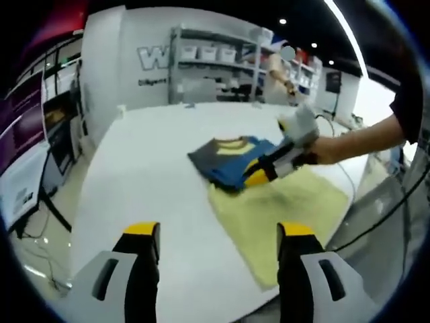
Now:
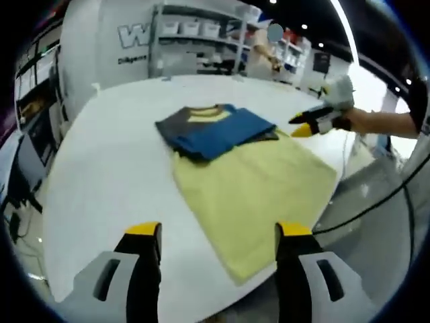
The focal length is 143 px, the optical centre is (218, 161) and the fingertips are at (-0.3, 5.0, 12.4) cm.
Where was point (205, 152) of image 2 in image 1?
[237, 184]
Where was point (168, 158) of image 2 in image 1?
[204, 189]
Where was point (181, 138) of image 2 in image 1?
[215, 171]
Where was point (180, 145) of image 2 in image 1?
[216, 178]
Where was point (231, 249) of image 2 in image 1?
[259, 262]
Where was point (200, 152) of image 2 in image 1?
[234, 185]
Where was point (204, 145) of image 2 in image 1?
[235, 177]
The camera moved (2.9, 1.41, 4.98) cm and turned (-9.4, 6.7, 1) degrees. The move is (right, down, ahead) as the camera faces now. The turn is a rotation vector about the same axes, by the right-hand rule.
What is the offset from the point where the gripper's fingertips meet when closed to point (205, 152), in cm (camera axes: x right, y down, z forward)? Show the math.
Match in image 1: (237, 184)
Lens distortion: small
With the camera's turn undone = (237, 184) rotated by (9.4, -6.7, -1) degrees = (220, 160)
Parallax in x = 220 - 205 = 15 px
Pixels from centre = 220 - 218 = 2 px
Depth = (focal length × move right - pixels from centre × move ahead) / parallax = (143 × 2.9 - 2 × 4.98) / 15 = (414.7 - 9.96) / 15 = 404.74 / 15 = 27.0 cm
Right of the camera ≈ -2.3 cm
Down from the camera ≈ -1.8 cm
Offset = (right, down, depth) - fingertips = (-2.3, -1.8, 27.0) - (-0.3, 5.0, 12.4) = (-2.0, -6.8, 14.6) cm
Between the fingers? no
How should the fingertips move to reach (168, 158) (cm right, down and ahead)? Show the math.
Match in image 1: (204, 189)
Lens distortion: too large to triangulate
Depth ≈ 26.9 cm
Right of the camera ≈ -9.8 cm
Down from the camera ≈ -0.7 cm
Offset = (right, down, depth) - fingertips = (-9.8, -0.7, 26.9) - (-0.3, 5.0, 12.4) = (-9.5, -5.7, 14.5) cm
Between the fingers? no
